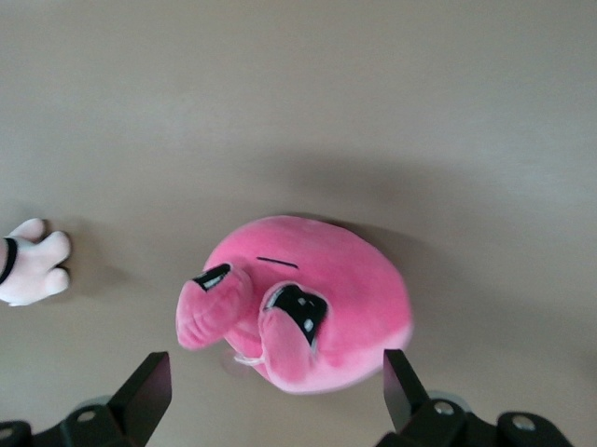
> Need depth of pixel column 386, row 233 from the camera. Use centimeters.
35.6 centimeters
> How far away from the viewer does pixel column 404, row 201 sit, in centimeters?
34.6 centimeters
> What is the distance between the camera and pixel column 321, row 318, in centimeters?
22.3 centimeters
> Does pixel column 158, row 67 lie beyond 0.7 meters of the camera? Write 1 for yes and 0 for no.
0
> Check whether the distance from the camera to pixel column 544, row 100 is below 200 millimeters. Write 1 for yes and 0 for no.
0
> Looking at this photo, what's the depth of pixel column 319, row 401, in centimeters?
41.4 centimeters
